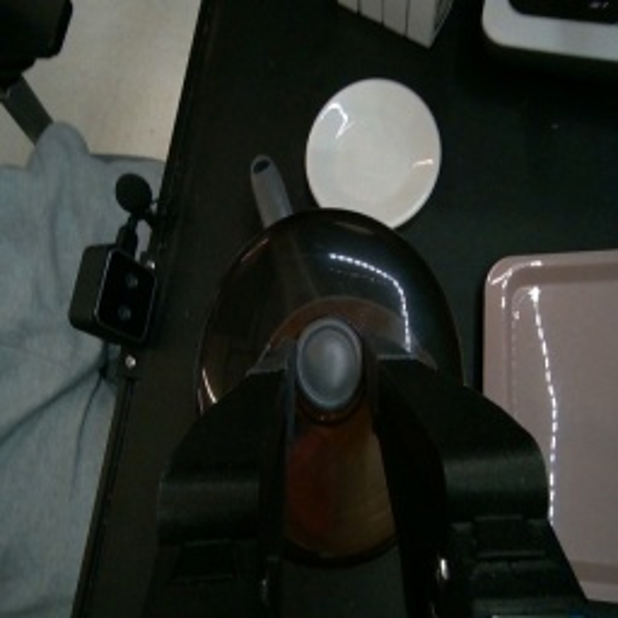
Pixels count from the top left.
Distance of the point at [63, 423] from the lens, in mm? Reply in plain English.
Estimated at 426 millimeters.
Distance of the point at [138, 392] from the lens, in mm? Reply in plain English.
Estimated at 292 millimeters.
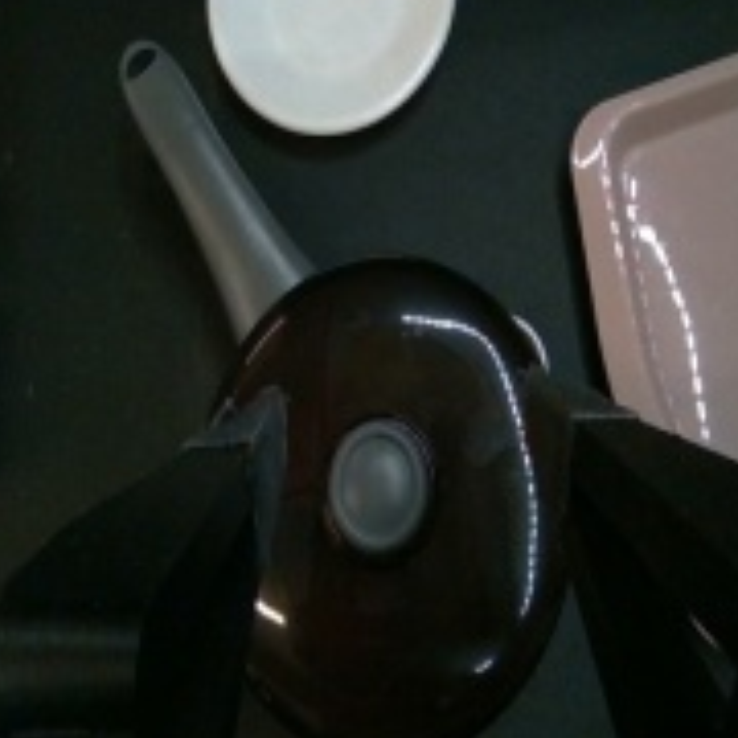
Distance of the point at [18, 412] from the lens, in mm? Reply in plain English.
Estimated at 256 millimeters.
Distance of the point at [223, 161] from the lens, in mm? Reply in plain English.
Estimated at 233 millimeters.
